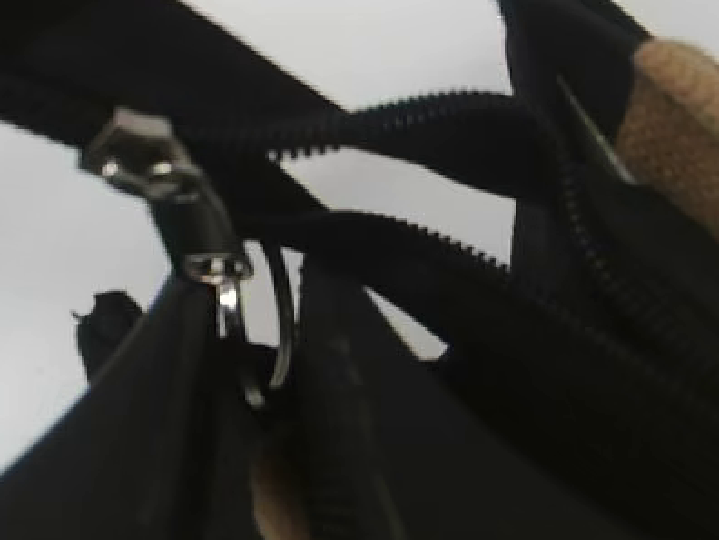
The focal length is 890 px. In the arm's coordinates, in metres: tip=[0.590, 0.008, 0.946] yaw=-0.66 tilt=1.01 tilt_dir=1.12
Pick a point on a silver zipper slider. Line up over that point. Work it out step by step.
Silver zipper slider: pixel (137, 157)
Going straight down, the gripper lands at: (443, 530)
Offset right in the picture ~ -0.005 m
Offset up in the picture ~ 0.011 m
Picture right, in the arm's axes = (cos(yaw), sin(yaw)) = (cos(-0.66), sin(-0.66)) = (0.790, -0.613)
Picture up, in the arm's axes = (-sin(yaw), cos(yaw)) = (0.613, 0.790)
Move = offset right * picture right + offset up * picture up = -0.005 * (0.790, -0.613) + 0.011 * (0.613, 0.790) = (0.003, 0.012) m
Goal = tip + move = (0.590, 0.008) + (0.003, 0.012) = (0.593, 0.020) m
Distance to move = sqrt(0.003**2 + 0.012**2) = 0.012 m
Already lined up (within 0.02 m)? 0.012 < 0.02, so yes
